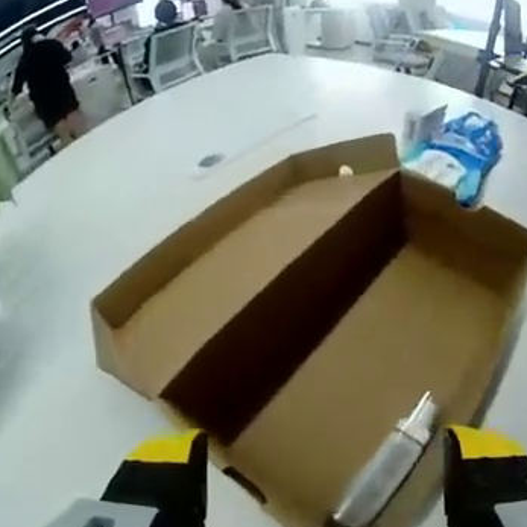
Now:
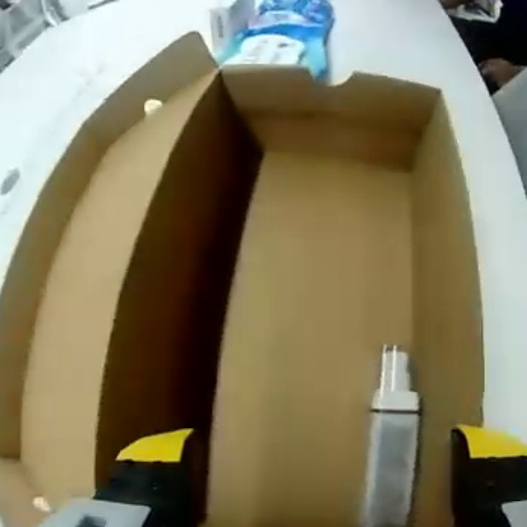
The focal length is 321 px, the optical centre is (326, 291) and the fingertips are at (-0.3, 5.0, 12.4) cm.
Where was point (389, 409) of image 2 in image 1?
[407, 433]
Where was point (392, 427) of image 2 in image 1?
[402, 447]
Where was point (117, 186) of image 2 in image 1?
[295, 211]
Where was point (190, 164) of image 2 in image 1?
[352, 229]
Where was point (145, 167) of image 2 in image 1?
[322, 211]
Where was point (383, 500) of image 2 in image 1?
[364, 494]
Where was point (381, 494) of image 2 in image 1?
[366, 489]
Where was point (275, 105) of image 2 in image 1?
[428, 209]
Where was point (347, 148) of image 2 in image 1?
[464, 259]
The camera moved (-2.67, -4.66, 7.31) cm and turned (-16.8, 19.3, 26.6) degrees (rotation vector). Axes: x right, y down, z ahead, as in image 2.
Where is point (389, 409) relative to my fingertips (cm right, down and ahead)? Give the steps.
Match in image 1: (407, 433)
Lens distortion: significant, but it mostly cancels in the depth
Corrected for the turn = (407, 433) rotated by (16.8, -19.3, -26.6) degrees = (327, 308)
Shift in y = 308 − 409 = -101 px
Pixels from centre = 308 − 291 = 17 px
Depth = (focal length × move down − pixels from centre × move ahead) / shift = (321 × (-4.66) − 17 × 7.31) / (-101) = (-1495.86 − 124.27) / (-101) = -1620.13 / (-101) = 16.0 cm
Right of the camera ≈ 3.4 cm
Down from the camera ≈ 6.2 cm
Offset = (right, down, depth) − fingertips = (3.4, 6.2, 16.0) − (-0.3, 5.0, 12.4) = (3.7, 1.2, 3.6) cm
Would closing now pinch that exact spot? no
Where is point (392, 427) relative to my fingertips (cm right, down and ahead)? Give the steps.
Match in image 1: (402, 447)
Lens distortion: significant, but it mostly cancels in the depth
Corrected for the turn = (402, 447) rotated by (16.8, -19.3, -26.6) degrees = (328, 320)
Shift in y = 320 − 427 = -107 px
Pixels from centre = 320 − 291 = 29 px
Depth = (focal length × move down − pixels from centre × move ahead) / shift = (321 × (-4.66) − 29 × 7.31) / (-107) = (-1495.86 − 211.99) / (-107) = -1707.85 / (-107) = 16.0 cm
Right of the camera ≈ 3.6 cm
Down from the camera ≈ 7.3 cm
Offset = (right, down, depth) − fingertips = (3.6, 7.3, 16.0) − (-0.3, 5.0, 12.4) = (3.9, 2.3, 3.6) cm
Would closing now pinch that exact spot? no
